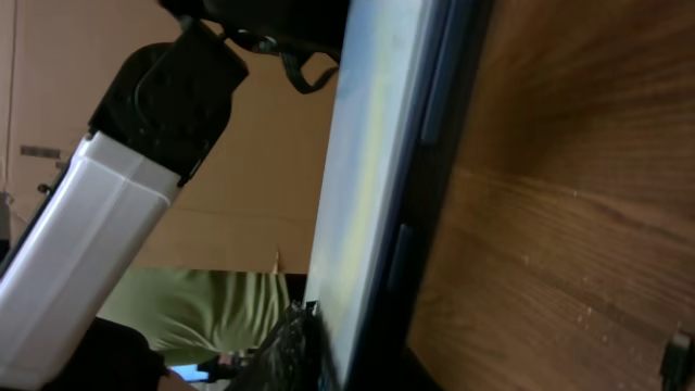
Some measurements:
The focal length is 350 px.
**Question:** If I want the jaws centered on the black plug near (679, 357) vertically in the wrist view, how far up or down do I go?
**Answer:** Down 10.1 cm

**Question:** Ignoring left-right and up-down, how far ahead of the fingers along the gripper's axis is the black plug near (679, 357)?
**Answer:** 7.6 cm

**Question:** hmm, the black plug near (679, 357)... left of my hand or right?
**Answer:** Right

